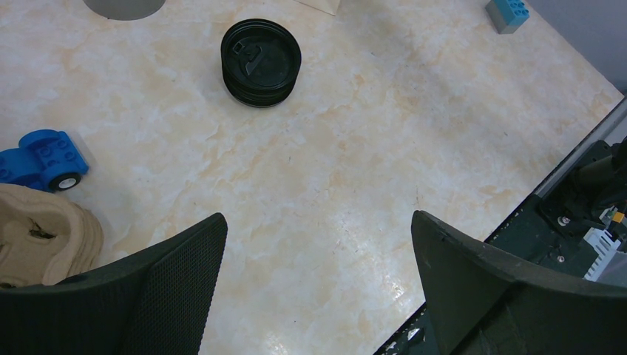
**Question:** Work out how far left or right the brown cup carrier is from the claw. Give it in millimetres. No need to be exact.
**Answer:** 234 millimetres to the left.

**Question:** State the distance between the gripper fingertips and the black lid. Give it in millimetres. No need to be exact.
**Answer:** About 296 millimetres.

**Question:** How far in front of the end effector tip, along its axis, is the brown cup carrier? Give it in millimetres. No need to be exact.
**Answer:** About 60 millimetres.

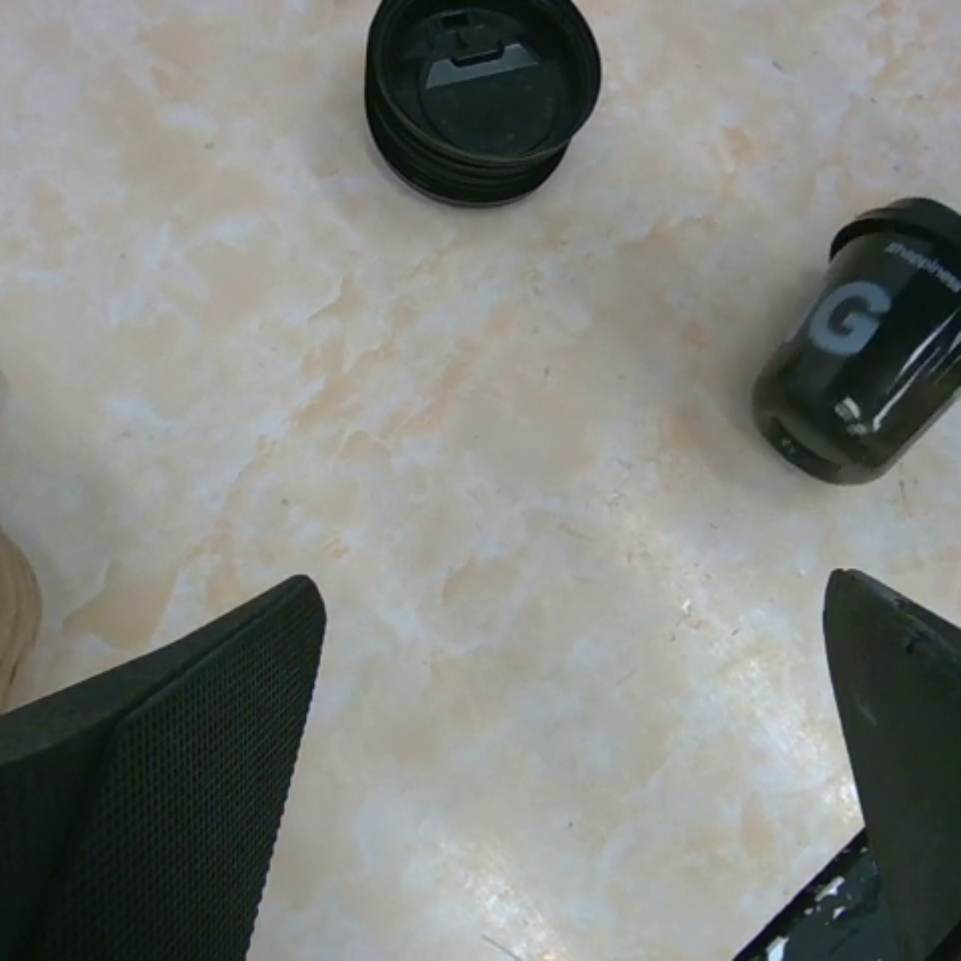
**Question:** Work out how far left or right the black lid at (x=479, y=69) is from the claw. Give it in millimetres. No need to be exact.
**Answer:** 39 millimetres to the left.

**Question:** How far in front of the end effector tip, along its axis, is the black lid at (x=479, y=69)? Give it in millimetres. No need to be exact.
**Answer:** About 277 millimetres.

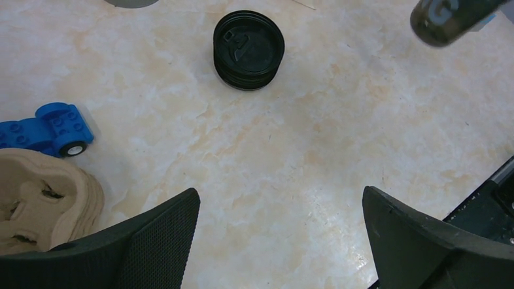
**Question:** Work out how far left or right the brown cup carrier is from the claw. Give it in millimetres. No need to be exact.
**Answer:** 234 millimetres to the left.

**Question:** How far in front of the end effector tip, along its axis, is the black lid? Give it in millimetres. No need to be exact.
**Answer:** About 286 millimetres.

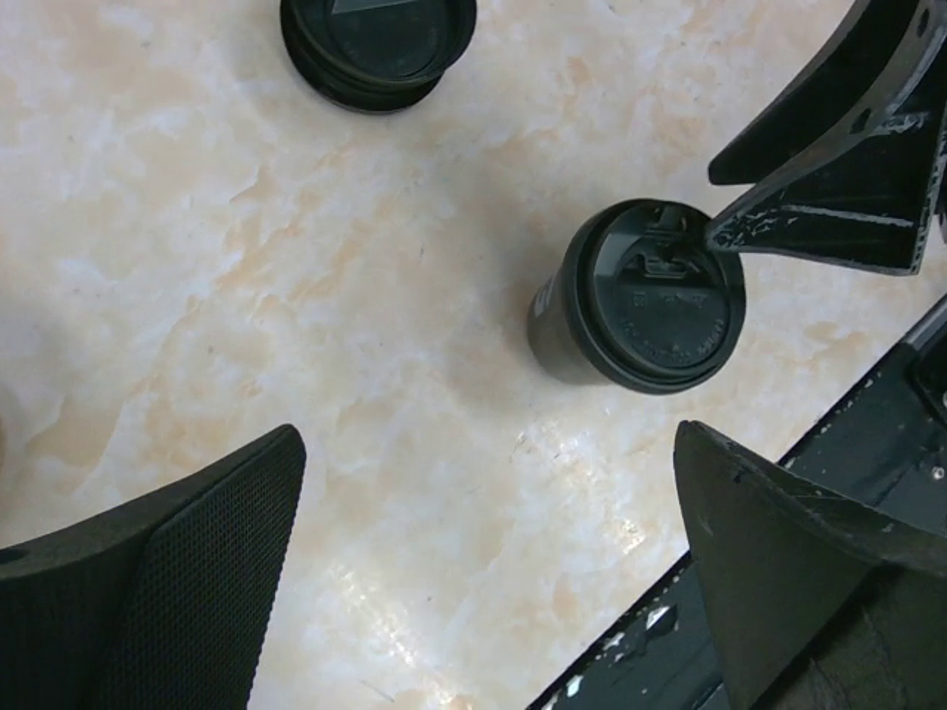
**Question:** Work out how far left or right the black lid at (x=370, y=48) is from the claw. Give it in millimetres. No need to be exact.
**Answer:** 59 millimetres to the left.

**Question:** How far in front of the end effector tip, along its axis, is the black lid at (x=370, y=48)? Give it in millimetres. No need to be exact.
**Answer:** About 240 millimetres.

